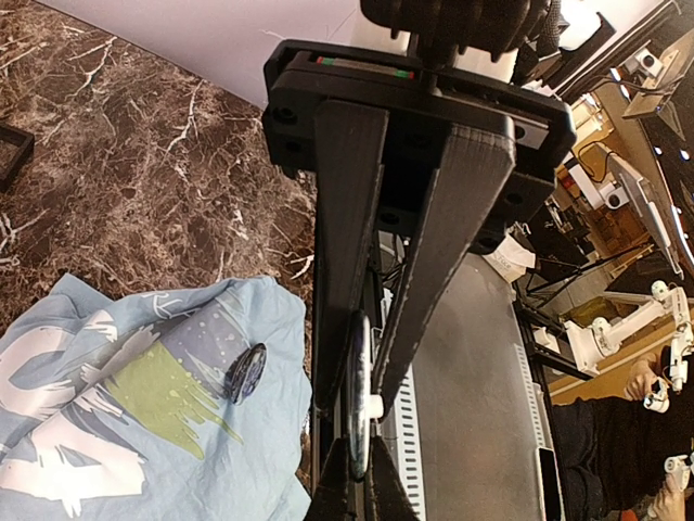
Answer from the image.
I need to know which of the surface at (196, 43) and the surface at (251, 380) is farther from the camera. surface at (196, 43)
What's the depth of the surface at (121, 434) in this frame? (in cm) No need to be exact. Just the number. 18
What's the distance from my viewpoint to the surface at (64, 130)? (in cm) No need to be exact. Just the number. 33
the depth at the surface at (43, 433)? (in cm) No need to be exact. Just the number. 16
What's the range from the camera to the surface at (127, 325)? (in cm) No need to be exact. Just the number. 22
So how far away from us is the surface at (170, 223) in this picture? (in cm) No need to be exact. Just the number. 37
